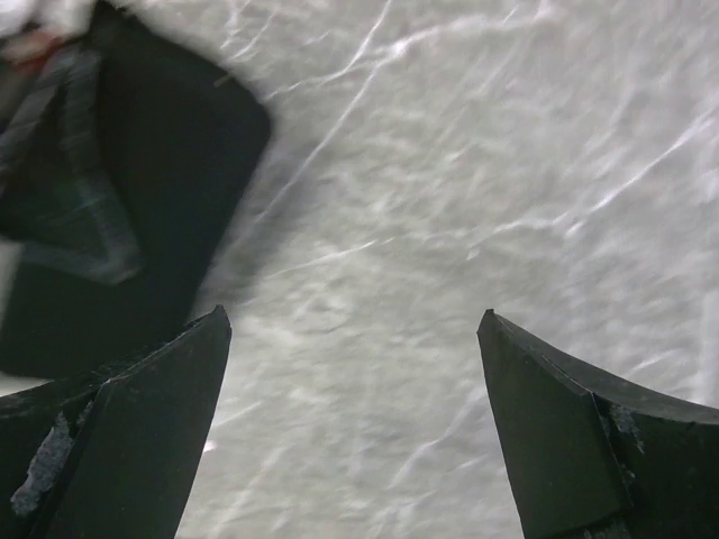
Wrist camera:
Distance of the spot at pixel (447, 143) from camera < 60 cm? (yes/no)
=> yes
Which of the spot at pixel (352, 501) or the spot at pixel (545, 411) is the shorter distance from the camera?
=> the spot at pixel (545, 411)
How much distance separates the camera from the spot at pixel (464, 168)?
=> 37.5 cm
Estimate depth: the spot at pixel (646, 331).
=> 38.0 cm
How far is the spot at pixel (369, 27) from where the picture was taken?
=> 37.5 cm
Please tell me the depth of the spot at pixel (391, 417) as seen from the camera.
=> 35.6 cm
